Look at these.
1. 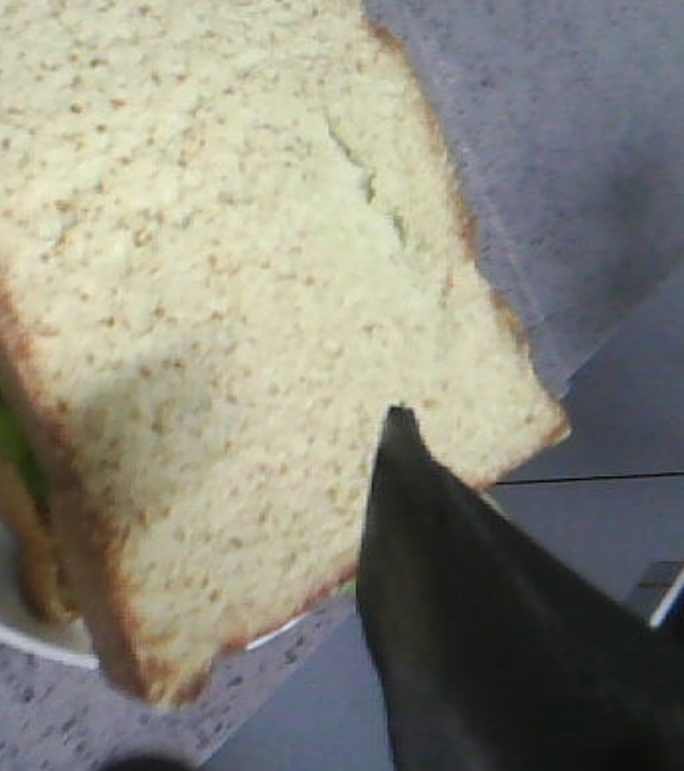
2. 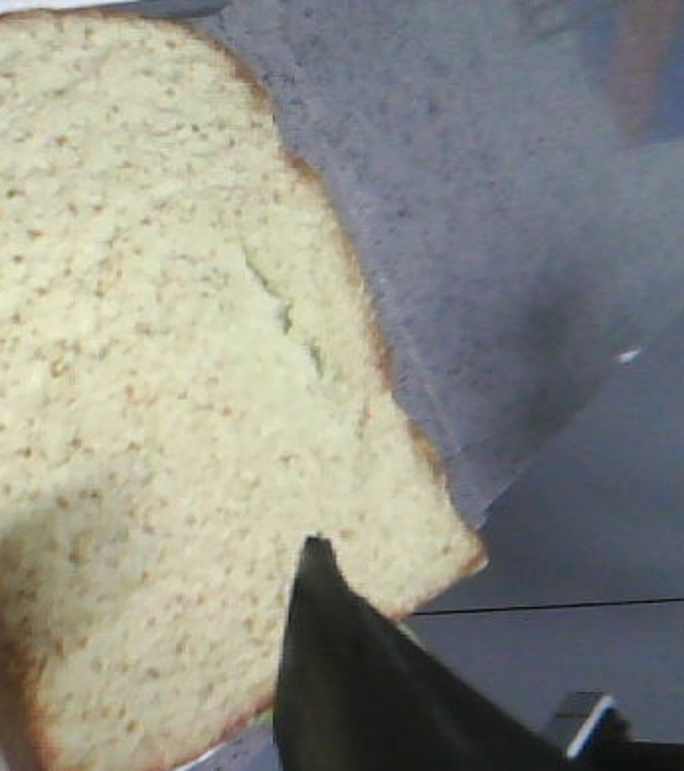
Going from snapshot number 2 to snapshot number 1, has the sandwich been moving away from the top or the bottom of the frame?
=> the bottom
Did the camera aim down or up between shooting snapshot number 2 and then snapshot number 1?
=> down
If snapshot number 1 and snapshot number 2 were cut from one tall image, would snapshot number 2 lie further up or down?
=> up
